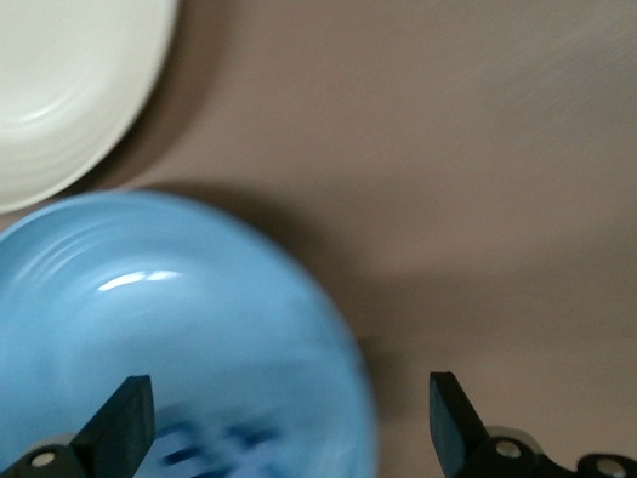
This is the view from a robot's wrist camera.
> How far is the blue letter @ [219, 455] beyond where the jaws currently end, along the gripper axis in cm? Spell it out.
five centimetres
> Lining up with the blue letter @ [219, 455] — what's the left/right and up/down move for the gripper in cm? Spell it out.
left four centimetres and down six centimetres
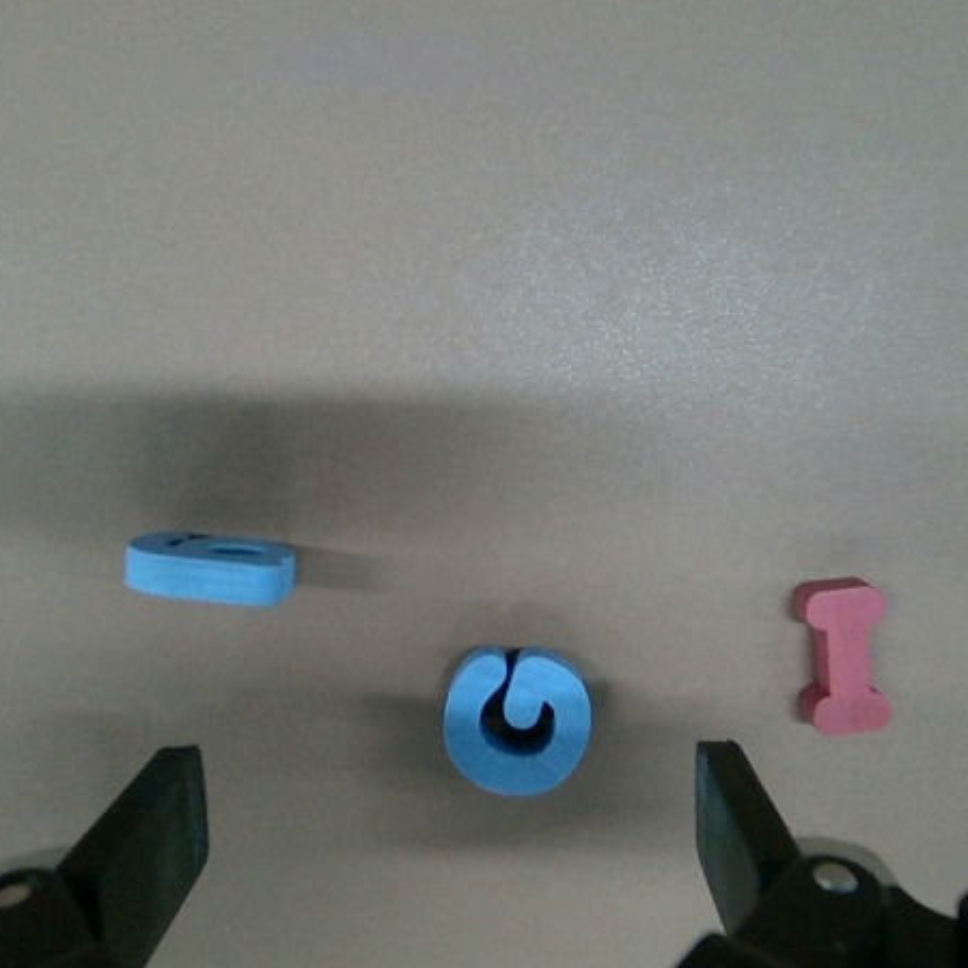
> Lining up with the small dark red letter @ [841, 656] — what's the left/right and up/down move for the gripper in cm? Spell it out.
right eight centimetres and up one centimetre
